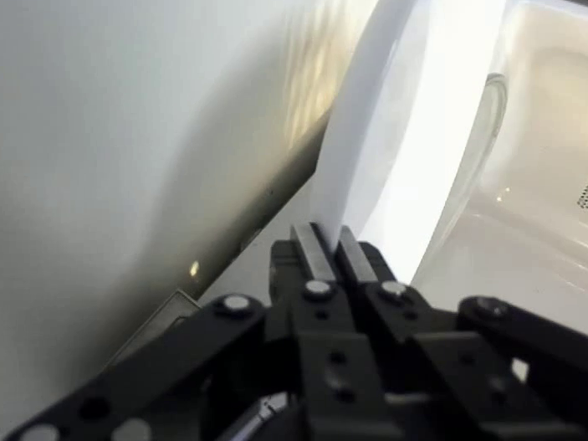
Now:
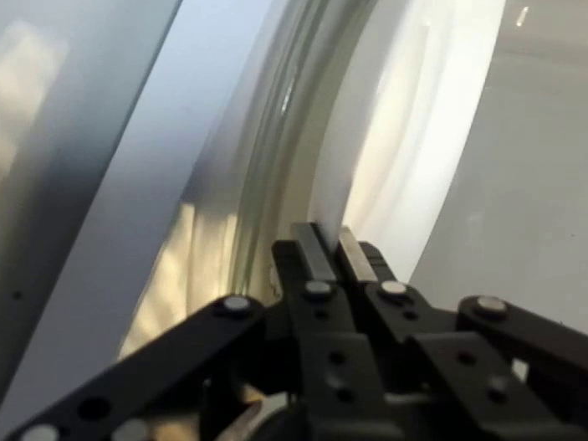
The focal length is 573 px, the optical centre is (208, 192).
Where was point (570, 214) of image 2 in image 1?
hidden
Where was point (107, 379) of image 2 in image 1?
on the gripper
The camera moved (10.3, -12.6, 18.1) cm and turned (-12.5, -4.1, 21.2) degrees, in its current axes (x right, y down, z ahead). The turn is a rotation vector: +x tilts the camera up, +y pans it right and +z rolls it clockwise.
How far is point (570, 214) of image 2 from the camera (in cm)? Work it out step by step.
Match in image 1: hidden, so can't triangulate
Estimated depth ≈ 35.4 cm
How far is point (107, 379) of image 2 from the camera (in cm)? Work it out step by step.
Match in image 1: it moves with the camera, so can't triangulate
Estimated depth ≈ 9.7 cm
